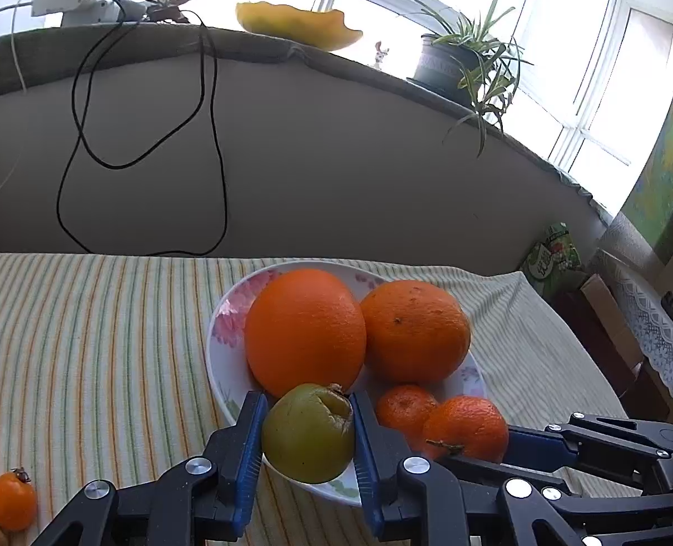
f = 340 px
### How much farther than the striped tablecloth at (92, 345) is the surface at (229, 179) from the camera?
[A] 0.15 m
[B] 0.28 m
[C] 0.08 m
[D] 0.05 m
[B] 0.28 m

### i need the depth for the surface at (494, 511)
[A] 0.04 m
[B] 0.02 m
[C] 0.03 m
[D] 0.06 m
[D] 0.06 m

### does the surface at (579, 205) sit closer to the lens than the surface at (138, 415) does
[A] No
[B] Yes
[A] No

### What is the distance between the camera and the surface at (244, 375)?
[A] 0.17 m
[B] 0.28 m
[A] 0.17 m

